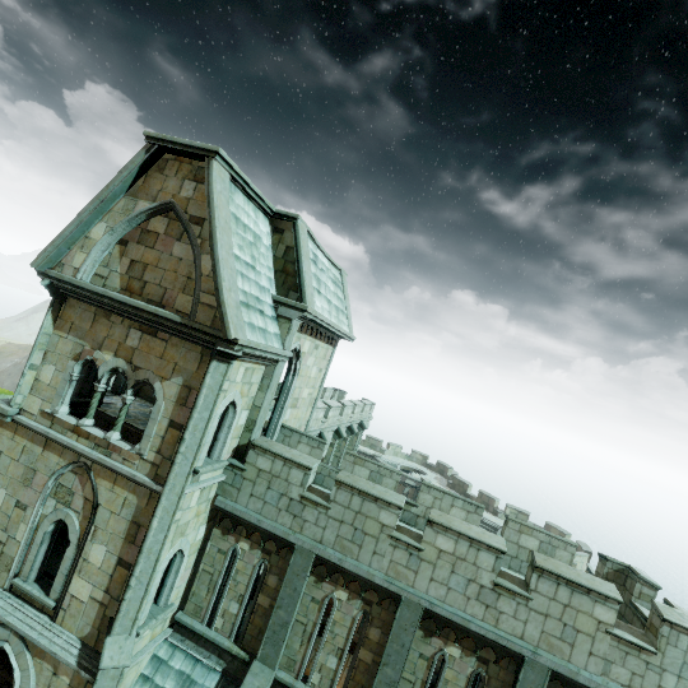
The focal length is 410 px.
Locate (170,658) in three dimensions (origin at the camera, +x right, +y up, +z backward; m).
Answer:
(-5.05, -9.12, -12.09)

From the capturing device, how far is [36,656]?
10.5 m

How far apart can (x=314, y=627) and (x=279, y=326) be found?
876cm

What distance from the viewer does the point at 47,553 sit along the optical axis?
11418mm

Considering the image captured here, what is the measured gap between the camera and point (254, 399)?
42.8ft

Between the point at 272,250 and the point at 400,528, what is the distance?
961 cm

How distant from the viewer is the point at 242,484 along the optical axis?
12416 millimetres

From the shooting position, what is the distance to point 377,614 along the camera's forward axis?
441 inches

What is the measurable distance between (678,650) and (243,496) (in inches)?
451

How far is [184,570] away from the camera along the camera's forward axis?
12.3 metres

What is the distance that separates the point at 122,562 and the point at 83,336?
611cm

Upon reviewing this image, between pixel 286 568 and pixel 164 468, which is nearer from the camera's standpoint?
pixel 164 468

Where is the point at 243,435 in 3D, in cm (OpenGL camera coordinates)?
(-315, -286, -1298)

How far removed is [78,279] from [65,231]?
1.36 meters

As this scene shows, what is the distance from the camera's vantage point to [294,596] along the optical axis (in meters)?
11.6

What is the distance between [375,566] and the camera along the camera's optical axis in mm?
11175

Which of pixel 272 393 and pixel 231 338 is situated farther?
pixel 272 393

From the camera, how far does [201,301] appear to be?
10.5 m

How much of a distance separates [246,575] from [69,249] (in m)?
10.7

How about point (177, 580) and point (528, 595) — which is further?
point (177, 580)

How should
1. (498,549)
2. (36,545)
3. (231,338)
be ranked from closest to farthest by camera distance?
(231,338), (498,549), (36,545)

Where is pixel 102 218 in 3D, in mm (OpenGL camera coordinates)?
(-6813, 3553, -11679)

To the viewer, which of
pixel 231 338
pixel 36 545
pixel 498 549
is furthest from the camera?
pixel 36 545
